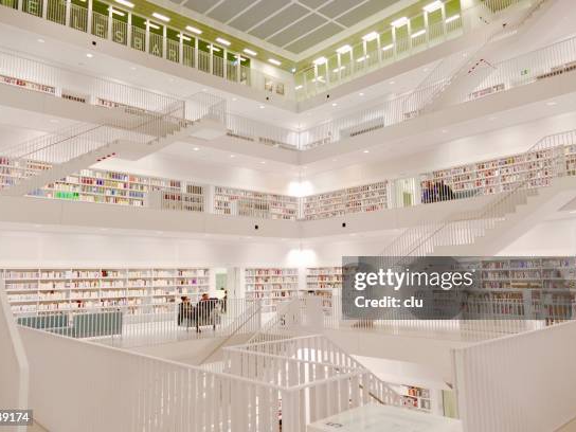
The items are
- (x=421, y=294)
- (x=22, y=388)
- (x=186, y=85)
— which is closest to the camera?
(x=22, y=388)

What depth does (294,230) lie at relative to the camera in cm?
1733

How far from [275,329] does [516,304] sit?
5722 mm

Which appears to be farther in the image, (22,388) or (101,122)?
(101,122)

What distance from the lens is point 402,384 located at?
43.9ft

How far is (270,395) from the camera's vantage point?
2.91 meters

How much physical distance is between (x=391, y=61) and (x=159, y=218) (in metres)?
10.7

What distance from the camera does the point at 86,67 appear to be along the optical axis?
48.4 feet

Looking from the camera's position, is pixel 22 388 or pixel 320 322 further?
pixel 320 322

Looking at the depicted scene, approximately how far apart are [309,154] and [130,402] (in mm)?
14716

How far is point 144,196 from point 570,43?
1416 centimetres

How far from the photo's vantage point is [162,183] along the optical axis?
16175mm

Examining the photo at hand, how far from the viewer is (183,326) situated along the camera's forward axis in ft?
37.9

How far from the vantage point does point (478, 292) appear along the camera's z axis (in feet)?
33.8

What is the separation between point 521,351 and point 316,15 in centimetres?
1581

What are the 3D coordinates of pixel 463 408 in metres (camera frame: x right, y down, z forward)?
(1.56, 1.72, 3.97)

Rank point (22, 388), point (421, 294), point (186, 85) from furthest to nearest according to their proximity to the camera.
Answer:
point (186, 85) > point (421, 294) > point (22, 388)

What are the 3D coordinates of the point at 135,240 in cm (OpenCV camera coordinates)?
(-515, 84, 1485)

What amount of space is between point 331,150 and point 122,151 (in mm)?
7592

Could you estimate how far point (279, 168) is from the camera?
18.9 meters

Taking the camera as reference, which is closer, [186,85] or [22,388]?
[22,388]

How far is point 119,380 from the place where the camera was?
3.71 m

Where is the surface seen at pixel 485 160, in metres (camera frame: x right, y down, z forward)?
(6.46, -1.82, 14.57)
